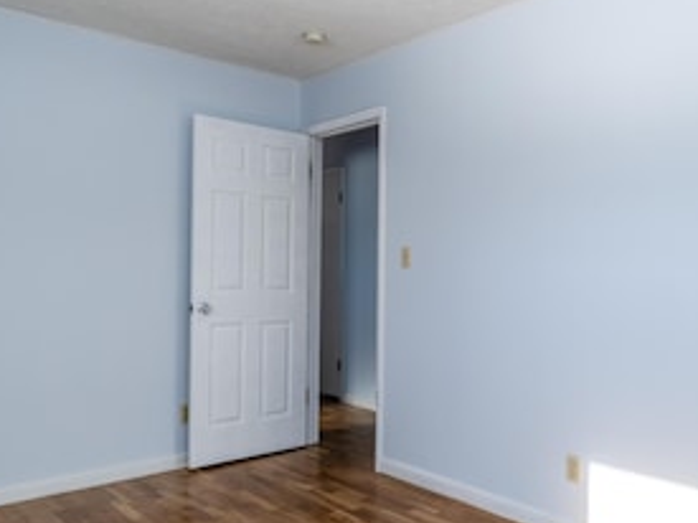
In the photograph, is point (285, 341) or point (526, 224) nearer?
point (526, 224)

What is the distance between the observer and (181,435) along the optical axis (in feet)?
14.3

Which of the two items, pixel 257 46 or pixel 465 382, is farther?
pixel 257 46

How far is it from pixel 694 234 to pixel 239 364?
116 inches

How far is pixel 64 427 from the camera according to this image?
157 inches

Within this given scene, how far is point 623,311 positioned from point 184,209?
2.82 meters

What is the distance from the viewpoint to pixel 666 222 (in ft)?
8.49

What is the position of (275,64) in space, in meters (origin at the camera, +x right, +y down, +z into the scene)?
(-0.43, -1.29, 4.59)

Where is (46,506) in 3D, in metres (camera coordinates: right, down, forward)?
(-1.53, 1.29, 3.74)

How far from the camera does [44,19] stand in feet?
13.1

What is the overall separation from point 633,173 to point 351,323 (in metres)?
4.02

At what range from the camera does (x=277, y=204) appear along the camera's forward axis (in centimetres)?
465

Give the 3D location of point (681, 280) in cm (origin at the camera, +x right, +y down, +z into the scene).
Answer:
(136, 8, 253)

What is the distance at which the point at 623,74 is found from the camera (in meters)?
2.79

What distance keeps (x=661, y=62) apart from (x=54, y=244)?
3280mm

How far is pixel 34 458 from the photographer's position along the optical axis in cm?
390

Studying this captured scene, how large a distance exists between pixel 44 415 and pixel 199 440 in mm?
851

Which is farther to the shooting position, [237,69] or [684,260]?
[237,69]

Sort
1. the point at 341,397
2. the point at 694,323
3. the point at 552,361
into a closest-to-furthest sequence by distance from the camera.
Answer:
the point at 694,323 < the point at 552,361 < the point at 341,397

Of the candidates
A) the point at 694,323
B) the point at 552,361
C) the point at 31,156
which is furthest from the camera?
the point at 31,156

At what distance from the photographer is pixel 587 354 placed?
2904 mm

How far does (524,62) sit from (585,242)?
983 mm

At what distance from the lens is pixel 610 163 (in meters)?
2.82
